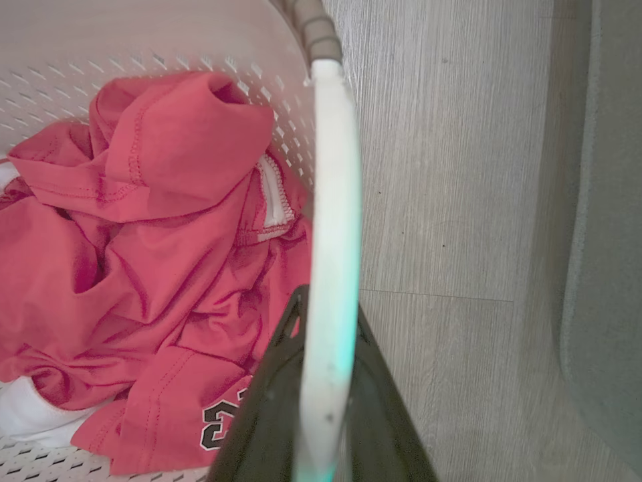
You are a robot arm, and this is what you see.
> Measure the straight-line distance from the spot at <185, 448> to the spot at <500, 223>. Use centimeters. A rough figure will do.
37 cm
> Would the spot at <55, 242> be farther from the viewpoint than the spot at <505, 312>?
no
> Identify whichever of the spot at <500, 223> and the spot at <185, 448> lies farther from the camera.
the spot at <500, 223>
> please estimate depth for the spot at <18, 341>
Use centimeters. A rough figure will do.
19 cm
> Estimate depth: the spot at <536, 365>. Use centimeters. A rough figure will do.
38 cm
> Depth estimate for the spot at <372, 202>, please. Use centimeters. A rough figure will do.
40 cm
